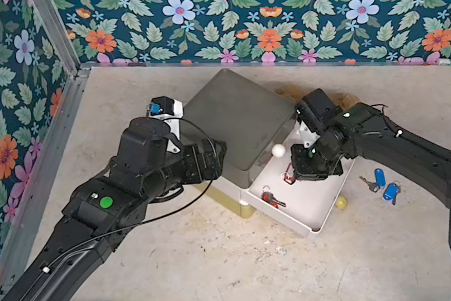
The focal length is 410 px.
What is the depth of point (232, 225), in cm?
92.3
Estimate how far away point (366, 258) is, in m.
0.874
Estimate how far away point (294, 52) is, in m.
1.246
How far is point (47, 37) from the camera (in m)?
1.146
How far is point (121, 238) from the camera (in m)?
0.526
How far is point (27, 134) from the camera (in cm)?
105.0
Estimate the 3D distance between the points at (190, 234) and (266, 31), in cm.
59.6
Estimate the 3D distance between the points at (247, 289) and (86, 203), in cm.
45.9
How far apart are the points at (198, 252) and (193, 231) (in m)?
0.051
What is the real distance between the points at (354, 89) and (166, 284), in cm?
74.1
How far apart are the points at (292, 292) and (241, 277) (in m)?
0.106
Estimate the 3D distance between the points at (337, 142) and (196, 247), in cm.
42.6
